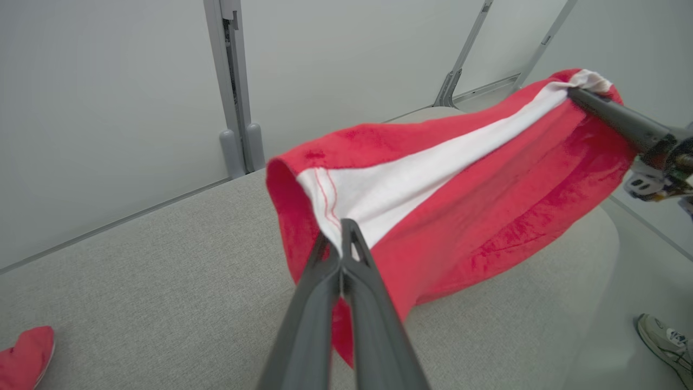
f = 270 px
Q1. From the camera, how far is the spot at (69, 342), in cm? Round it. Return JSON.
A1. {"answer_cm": 25}

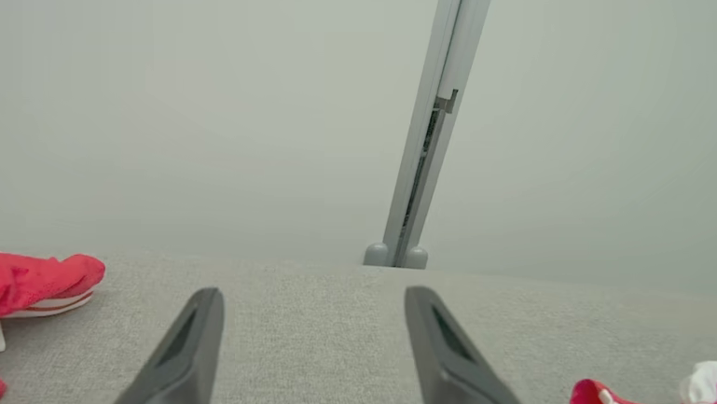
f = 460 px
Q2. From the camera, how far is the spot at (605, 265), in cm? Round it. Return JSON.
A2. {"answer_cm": 89}

